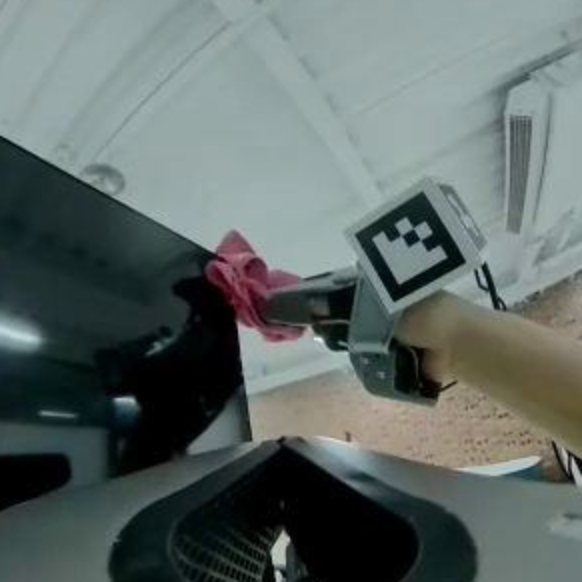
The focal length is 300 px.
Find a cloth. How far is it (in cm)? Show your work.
Pixel: (237, 269)
Edge pixels: (238, 321), (274, 271)
Span in pixels = sqrt((274 - 238)^2 + (321 - 271)^2) = 62 px
True span: about 5.7 cm
Distance = focal length * true span / span in pixels = 300 * 5.7 / 62 = 27.6 cm
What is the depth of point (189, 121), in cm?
131.3
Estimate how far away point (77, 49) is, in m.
0.912
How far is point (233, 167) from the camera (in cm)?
159.6
